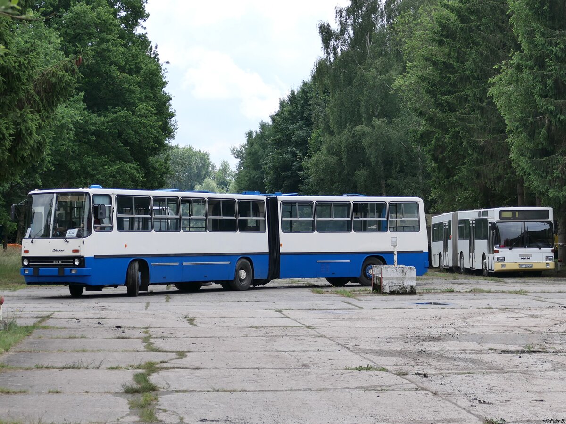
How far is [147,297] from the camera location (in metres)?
22.9

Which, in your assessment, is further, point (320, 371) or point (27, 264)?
point (27, 264)

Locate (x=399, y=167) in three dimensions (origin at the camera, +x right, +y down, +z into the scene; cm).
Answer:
(839, -324, 6009)

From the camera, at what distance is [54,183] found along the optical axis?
144 feet

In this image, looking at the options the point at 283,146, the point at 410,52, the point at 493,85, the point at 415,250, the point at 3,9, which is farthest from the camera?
the point at 283,146

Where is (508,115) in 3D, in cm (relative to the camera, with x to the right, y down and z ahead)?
(969, -417, 3597)

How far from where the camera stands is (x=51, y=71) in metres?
21.9

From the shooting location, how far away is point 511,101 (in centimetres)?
3588

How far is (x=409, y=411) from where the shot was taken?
6.98 m

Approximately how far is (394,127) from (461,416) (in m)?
53.0

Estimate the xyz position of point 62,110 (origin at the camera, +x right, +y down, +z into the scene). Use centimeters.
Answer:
(-990, -458, 3753)

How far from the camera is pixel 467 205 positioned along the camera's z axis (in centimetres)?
5175

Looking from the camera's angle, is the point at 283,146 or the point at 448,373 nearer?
the point at 448,373

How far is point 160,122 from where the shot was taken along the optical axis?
49.1m

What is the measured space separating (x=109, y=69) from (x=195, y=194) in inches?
844

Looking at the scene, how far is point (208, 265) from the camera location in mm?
24891

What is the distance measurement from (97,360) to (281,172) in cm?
6879

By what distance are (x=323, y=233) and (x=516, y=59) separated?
525 inches

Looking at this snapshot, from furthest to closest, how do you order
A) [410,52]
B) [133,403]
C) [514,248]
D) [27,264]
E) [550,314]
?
[410,52] → [514,248] → [27,264] → [550,314] → [133,403]

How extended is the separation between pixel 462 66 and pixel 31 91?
28151 mm

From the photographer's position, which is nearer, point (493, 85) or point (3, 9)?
point (3, 9)

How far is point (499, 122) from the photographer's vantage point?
41656 mm

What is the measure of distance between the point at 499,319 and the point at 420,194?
149 ft
